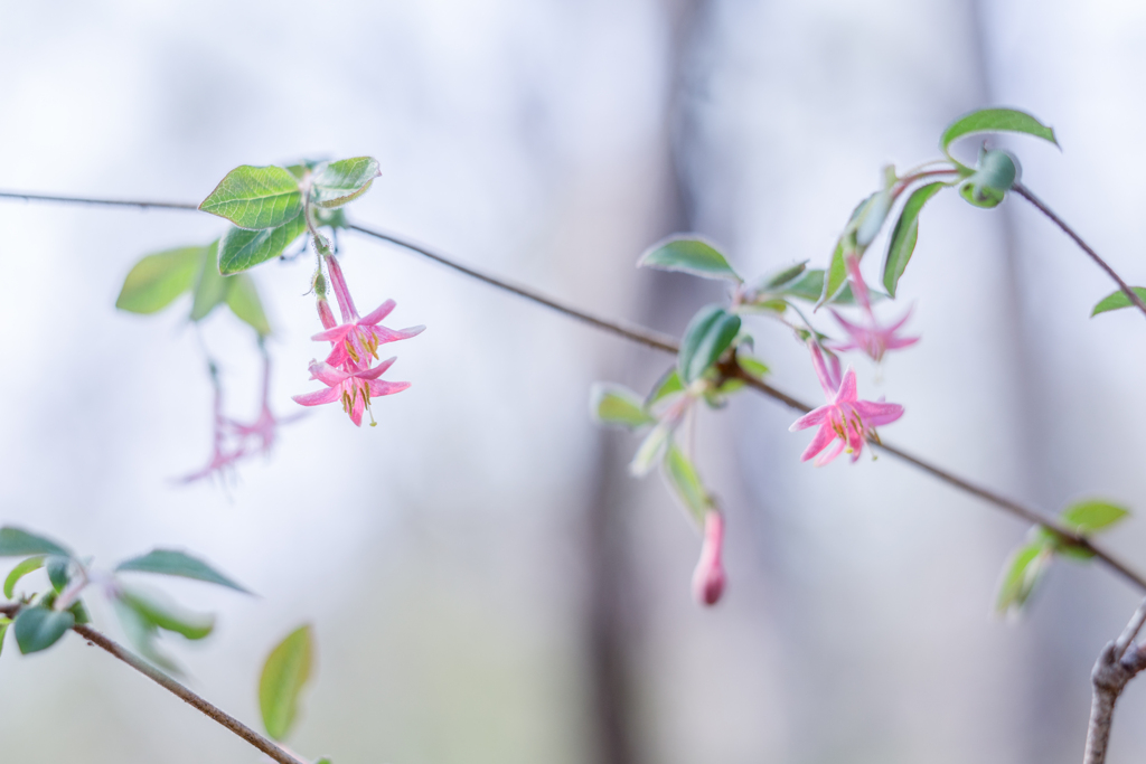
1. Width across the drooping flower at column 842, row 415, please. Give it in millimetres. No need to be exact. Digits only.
26
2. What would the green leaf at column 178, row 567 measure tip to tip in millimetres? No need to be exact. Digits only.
32
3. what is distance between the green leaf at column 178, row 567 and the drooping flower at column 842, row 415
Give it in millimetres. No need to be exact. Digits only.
156
